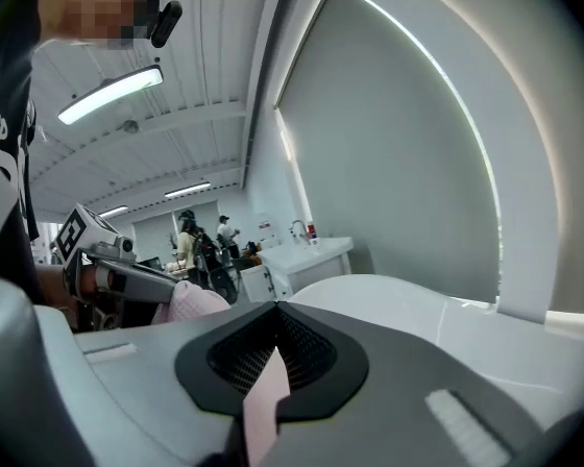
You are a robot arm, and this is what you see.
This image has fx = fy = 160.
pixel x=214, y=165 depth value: 129.7 in
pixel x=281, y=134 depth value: 67.0 in
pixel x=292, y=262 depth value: 38.1 in
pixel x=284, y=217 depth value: 84.6 in
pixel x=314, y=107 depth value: 44.4 in
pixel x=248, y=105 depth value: 65.4 in
